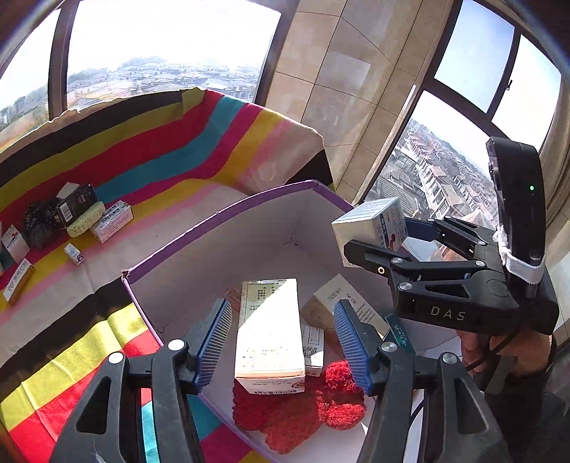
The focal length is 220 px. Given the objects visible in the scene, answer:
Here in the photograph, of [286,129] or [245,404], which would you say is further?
[286,129]

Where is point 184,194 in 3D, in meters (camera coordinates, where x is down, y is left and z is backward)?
(-0.085, 0.182, -0.370)

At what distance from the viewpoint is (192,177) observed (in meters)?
0.41

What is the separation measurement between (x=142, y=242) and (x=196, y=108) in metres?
0.29

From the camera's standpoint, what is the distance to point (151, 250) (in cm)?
27.5

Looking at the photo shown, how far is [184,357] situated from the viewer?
0.223 feet

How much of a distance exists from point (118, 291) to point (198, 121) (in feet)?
1.17

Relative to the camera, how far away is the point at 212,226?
0.634ft

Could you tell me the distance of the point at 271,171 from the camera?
0.35 metres

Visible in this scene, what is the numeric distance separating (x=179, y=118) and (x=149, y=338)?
1.345 ft

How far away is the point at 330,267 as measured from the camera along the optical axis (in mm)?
329

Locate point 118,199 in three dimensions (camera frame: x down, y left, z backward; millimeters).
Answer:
(-76, 306, -318)

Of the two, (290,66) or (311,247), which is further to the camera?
(290,66)

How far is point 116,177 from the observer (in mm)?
333

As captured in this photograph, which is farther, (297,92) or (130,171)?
(297,92)

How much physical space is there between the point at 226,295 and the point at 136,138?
0.36 m

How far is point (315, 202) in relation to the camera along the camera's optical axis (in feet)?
0.95
